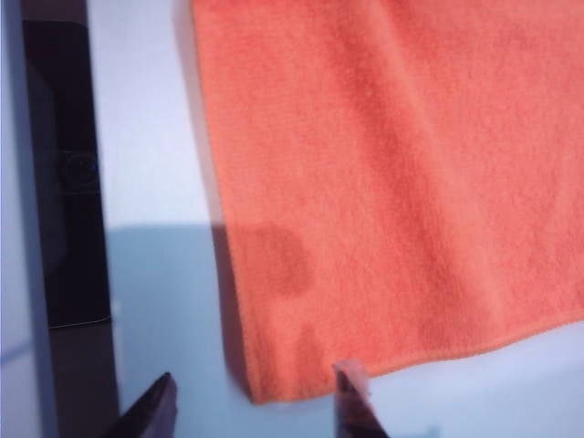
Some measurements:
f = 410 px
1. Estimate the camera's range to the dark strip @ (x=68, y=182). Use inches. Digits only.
6.1
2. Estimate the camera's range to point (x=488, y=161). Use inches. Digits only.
7.1
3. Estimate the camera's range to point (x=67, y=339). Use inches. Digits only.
6.0
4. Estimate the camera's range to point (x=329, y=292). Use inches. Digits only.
6.5
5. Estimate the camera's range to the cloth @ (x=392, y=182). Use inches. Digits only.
6.6
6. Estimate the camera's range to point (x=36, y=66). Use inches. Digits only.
6.0
